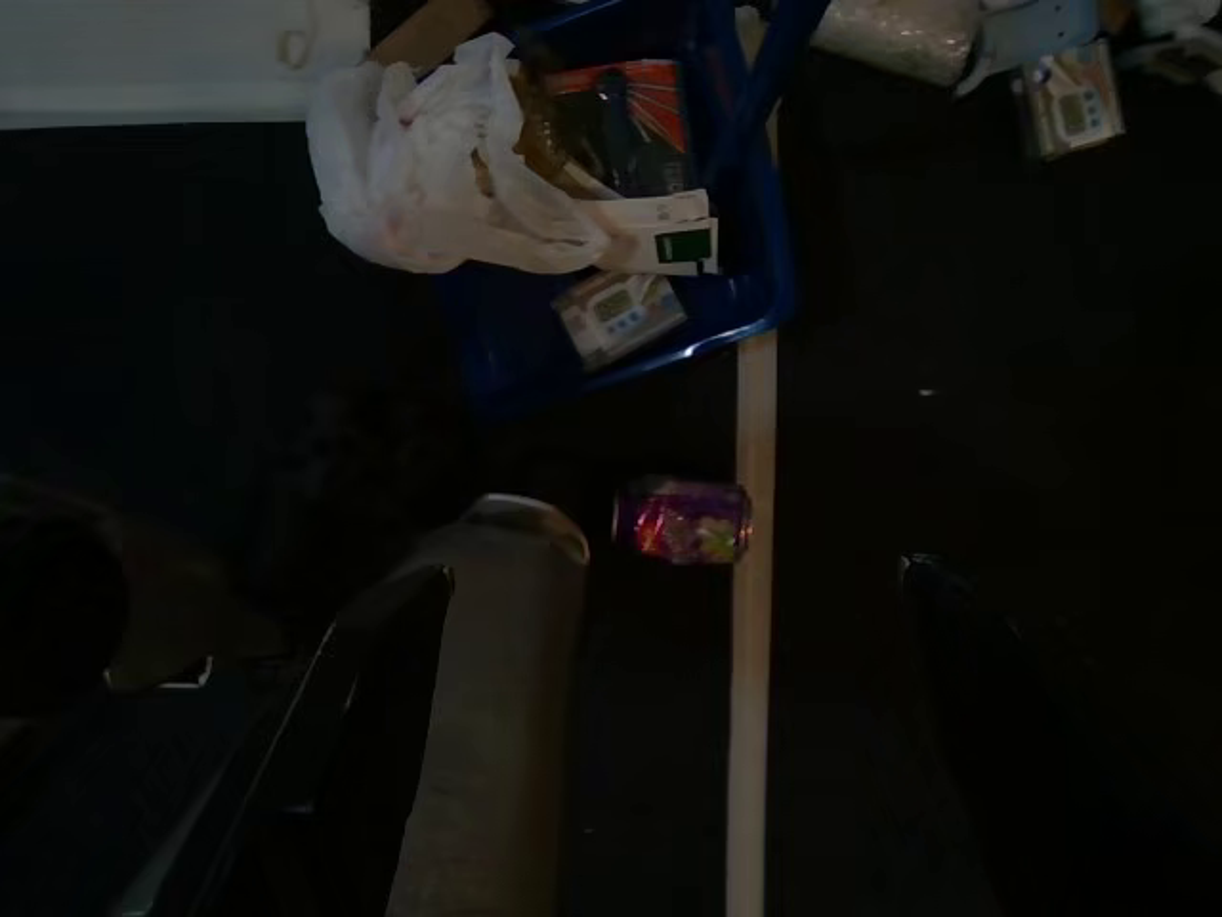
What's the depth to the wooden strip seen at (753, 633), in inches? 25.2 inches
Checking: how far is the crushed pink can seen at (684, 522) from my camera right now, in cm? 58.3 centimetres
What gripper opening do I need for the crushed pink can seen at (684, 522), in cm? 6.7 centimetres
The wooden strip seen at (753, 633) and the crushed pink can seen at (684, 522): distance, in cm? 13.2 centimetres
